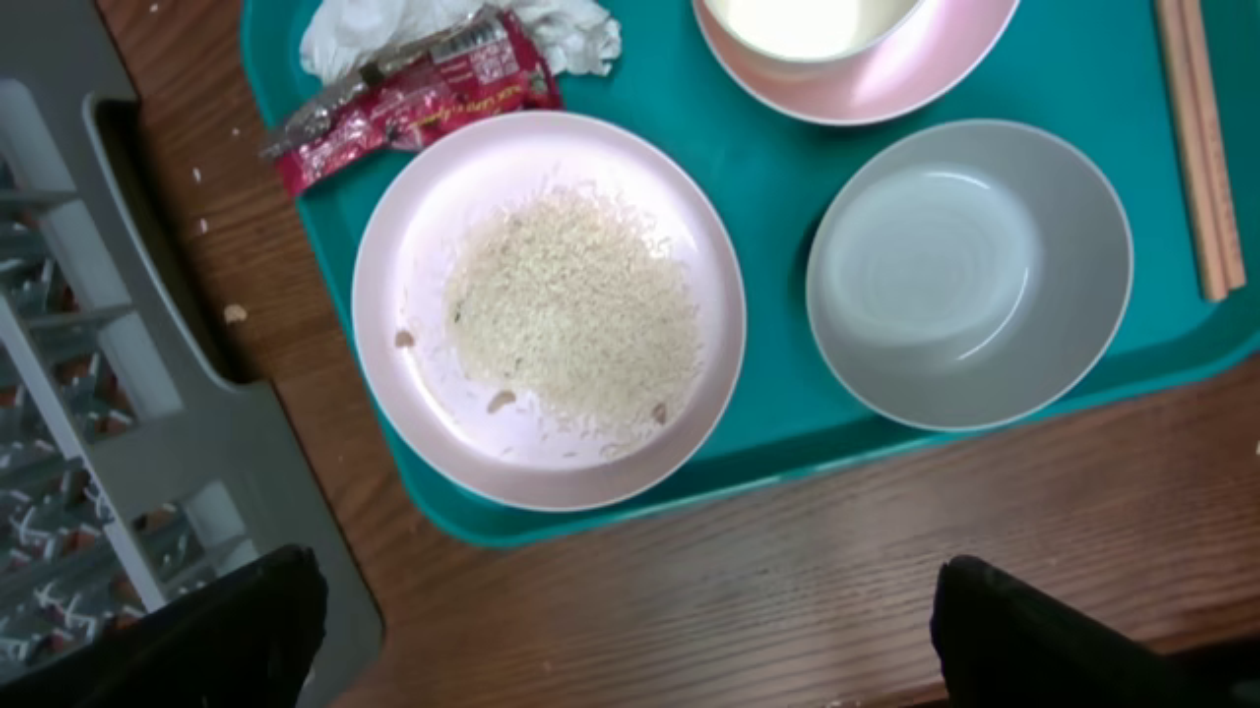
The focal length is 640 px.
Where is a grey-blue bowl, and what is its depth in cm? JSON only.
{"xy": [969, 274], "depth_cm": 28.5}
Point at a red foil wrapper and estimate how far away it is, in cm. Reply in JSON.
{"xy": [404, 109], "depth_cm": 27.9}
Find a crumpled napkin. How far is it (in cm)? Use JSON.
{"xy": [575, 36], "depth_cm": 27.3}
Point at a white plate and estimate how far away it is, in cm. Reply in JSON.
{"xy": [438, 417], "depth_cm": 32.7}
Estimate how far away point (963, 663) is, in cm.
8.8
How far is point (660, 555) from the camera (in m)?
0.337
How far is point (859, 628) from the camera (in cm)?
33.2
